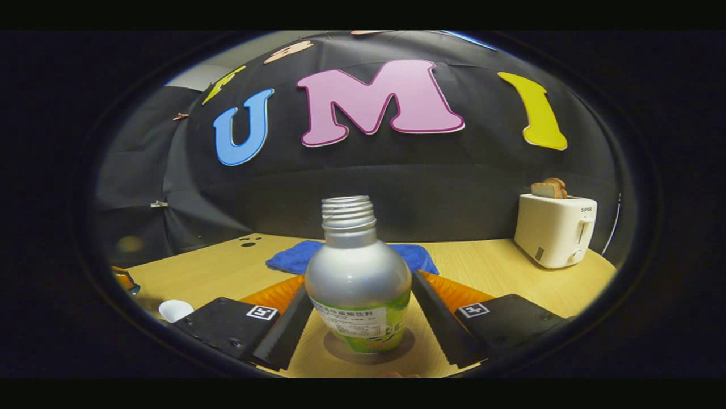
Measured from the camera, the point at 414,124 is 345 millimetres away.
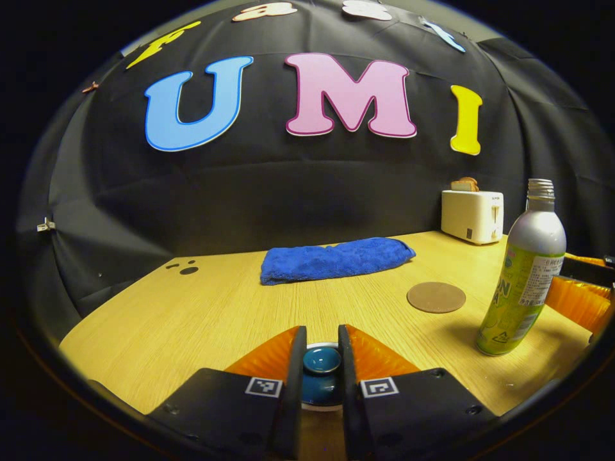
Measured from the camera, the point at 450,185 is 565 millimetres away.
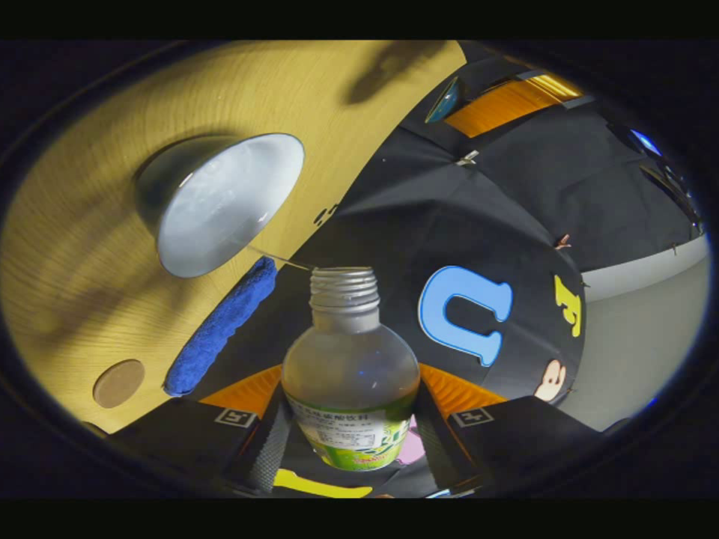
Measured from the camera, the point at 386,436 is 93 millimetres away.
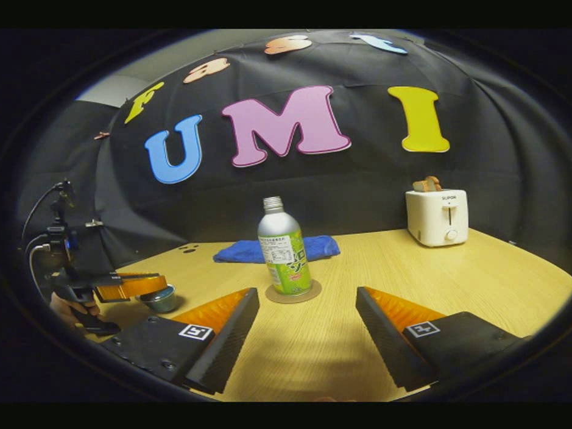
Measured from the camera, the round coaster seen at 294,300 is 302 millimetres away.
